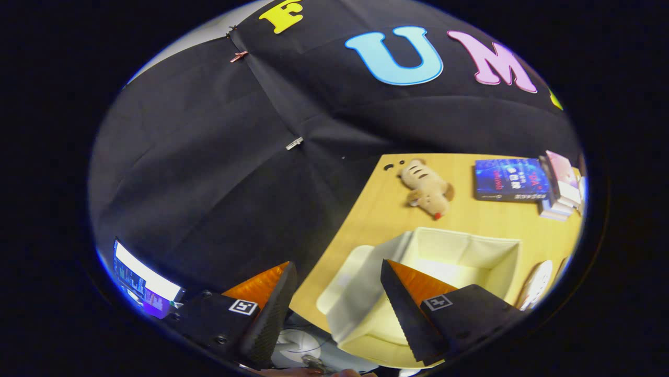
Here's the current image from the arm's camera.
<question>Which is closest to the camera between the spot at pixel x=360, y=225 and the spot at pixel x=320, y=313?
A: the spot at pixel x=360, y=225
B: the spot at pixel x=320, y=313</question>
<answer>B</answer>
<question>Tell me how far into the scene the spot at pixel x=364, y=219 sits, measured from the camera.
A: 0.909 metres
B: 1.437 metres
C: 0.575 metres</question>
<answer>C</answer>
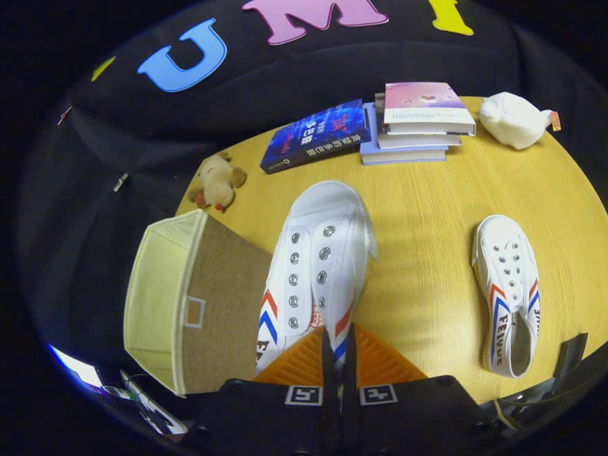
<question>Which is closest to the camera between the spot at pixel x=399, y=180 and the spot at pixel x=233, y=382?
A: the spot at pixel x=233, y=382
B: the spot at pixel x=399, y=180</question>
<answer>A</answer>
<question>Tell me how far into the scene the spot at pixel x=330, y=254 sits, measured from the camera.
A: 0.068 metres
B: 0.016 metres
C: 0.141 metres
D: 0.033 metres</question>
<answer>C</answer>
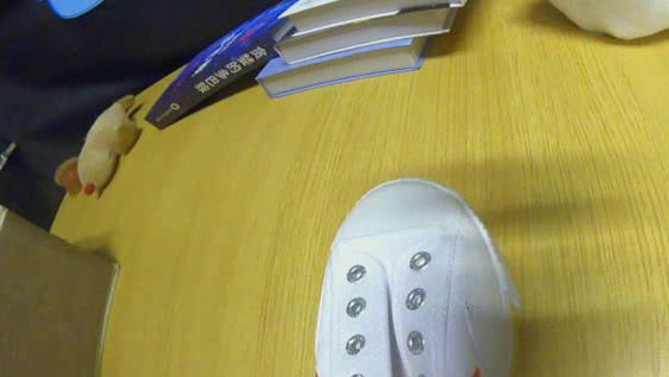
<question>Which is closest to the camera between the spot at pixel x=540, y=101 and the spot at pixel x=327, y=173?
A: the spot at pixel x=540, y=101
B: the spot at pixel x=327, y=173</question>
<answer>A</answer>
<question>Tell me how far into the scene the spot at pixel x=342, y=375 sits, measured from the camera.
A: 0.071 metres
B: 0.251 metres
C: 0.134 metres
D: 0.038 metres</question>
<answer>C</answer>
